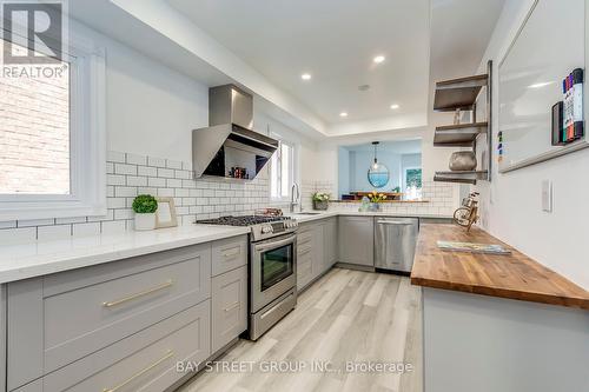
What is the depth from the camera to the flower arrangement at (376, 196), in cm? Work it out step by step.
Edges: (368, 196), (386, 196)
Actual size across the view ≈ 31.7 cm
Apparent size = 386 - 368 = 18 px
Focal length ≈ 270 px
Distance from the camera = focal length * actual size / apparent size = 270 * 31.7 / 18 = 475.5 cm
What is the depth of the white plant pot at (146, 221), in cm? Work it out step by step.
Edges: (134, 222), (156, 222)
Actual size across the view ≈ 16.1 cm
Apparent size = 156 - 134 = 22 px
Distance from the camera = focal length * actual size / apparent size = 270 * 16.1 / 22 = 197.6 cm
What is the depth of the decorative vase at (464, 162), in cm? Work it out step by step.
Edges: (449, 161), (476, 161)
Actual size across the view ≈ 22.4 cm
Apparent size = 476 - 449 = 27 px
Distance from the camera = focal length * actual size / apparent size = 270 * 22.4 / 27 = 224.0 cm
